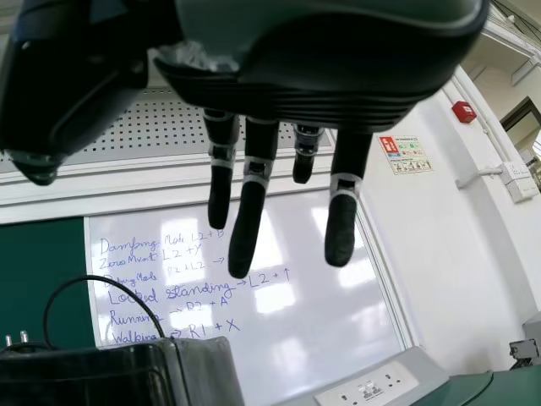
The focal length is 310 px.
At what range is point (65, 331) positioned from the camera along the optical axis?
0.415 meters

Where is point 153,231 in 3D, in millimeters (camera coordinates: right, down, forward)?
(-247, 93, 557)

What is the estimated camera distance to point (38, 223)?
48.0cm

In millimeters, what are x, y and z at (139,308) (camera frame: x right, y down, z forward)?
(-249, 219, 478)

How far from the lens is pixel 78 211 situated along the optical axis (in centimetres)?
52.4

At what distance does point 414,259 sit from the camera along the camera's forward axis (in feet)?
2.218

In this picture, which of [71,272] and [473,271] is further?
[473,271]

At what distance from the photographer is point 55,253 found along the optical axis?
466mm

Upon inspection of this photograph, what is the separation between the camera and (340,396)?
487 millimetres

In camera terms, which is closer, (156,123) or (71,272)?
(71,272)

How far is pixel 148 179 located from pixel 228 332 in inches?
13.60

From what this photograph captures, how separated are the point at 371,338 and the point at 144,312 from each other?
44.2cm

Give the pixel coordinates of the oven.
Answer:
[94,372]

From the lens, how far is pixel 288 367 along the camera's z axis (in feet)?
1.657

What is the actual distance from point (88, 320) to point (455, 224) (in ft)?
2.841

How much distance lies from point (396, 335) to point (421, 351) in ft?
0.231

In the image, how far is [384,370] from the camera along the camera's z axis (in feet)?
1.739
